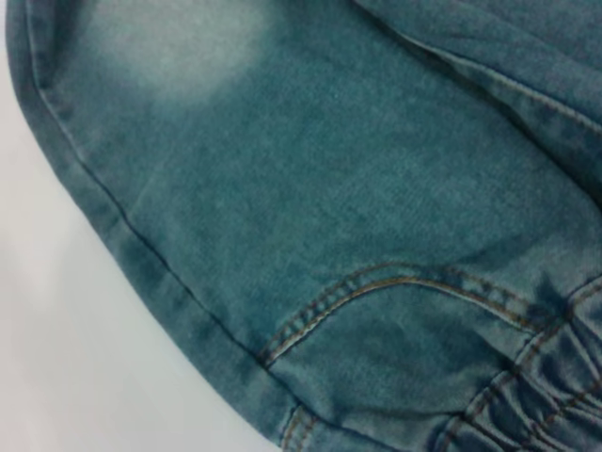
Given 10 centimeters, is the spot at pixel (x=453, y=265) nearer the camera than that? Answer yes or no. no
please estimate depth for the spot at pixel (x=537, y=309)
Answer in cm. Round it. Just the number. 21
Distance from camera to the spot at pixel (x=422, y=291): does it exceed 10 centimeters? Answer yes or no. yes
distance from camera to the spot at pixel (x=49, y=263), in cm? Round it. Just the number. 31
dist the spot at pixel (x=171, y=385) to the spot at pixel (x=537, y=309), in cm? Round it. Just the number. 16
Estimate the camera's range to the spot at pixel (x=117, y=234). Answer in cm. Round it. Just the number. 30
